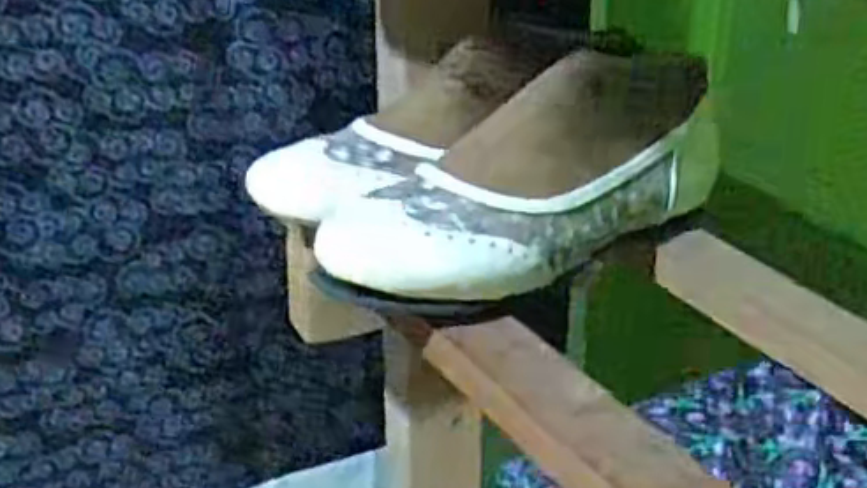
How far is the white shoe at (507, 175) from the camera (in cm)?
50.2
